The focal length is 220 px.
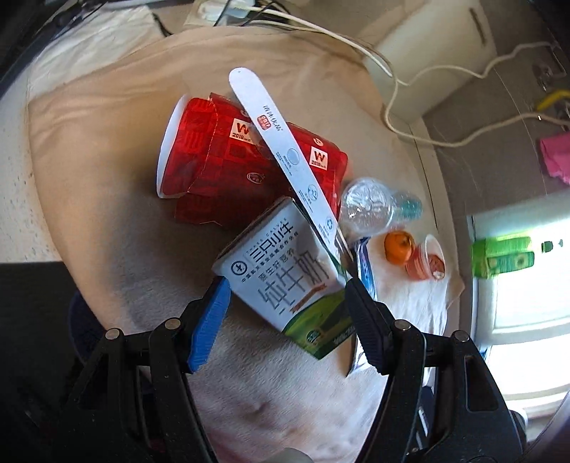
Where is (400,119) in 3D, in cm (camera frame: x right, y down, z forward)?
(29.2, -26.8, 45.6)

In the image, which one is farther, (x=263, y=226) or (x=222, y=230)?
(x=222, y=230)

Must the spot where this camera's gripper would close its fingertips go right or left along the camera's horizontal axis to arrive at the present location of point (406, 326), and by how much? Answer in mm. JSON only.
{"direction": "right", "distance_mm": 48}

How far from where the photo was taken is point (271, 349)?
158 millimetres

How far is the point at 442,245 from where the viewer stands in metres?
0.417

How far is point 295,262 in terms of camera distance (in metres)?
0.133

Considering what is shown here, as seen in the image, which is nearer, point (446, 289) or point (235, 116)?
point (235, 116)

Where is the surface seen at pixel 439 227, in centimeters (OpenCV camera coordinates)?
(38.1, 0.4, 45.0)

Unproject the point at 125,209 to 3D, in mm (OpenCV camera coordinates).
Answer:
(-110, -11, 122)

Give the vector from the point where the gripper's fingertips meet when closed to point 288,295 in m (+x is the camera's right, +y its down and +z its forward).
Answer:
(0.002, 0.010, 0.004)

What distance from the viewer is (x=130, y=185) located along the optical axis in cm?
12.6

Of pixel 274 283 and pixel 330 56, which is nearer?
pixel 274 283

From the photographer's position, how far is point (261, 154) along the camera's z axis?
0.152 meters

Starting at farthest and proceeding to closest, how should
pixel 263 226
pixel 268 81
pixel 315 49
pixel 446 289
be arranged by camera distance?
pixel 446 289 → pixel 315 49 → pixel 268 81 → pixel 263 226

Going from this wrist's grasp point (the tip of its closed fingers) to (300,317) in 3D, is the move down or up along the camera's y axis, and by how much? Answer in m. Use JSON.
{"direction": "down", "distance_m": 0.027}

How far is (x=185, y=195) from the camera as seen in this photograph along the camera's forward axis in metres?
0.135

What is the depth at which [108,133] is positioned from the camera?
11.7cm

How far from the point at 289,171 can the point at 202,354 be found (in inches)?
4.80

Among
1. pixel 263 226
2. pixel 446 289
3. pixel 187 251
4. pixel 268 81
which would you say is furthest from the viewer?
pixel 446 289

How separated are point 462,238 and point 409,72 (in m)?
0.397

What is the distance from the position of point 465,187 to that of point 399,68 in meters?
0.317

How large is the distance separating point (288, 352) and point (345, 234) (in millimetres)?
118

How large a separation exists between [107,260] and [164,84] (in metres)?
0.158

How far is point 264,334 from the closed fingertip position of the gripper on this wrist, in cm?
6.2

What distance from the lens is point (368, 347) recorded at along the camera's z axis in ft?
0.251

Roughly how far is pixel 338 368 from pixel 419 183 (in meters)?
0.373

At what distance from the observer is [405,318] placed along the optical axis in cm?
26.7
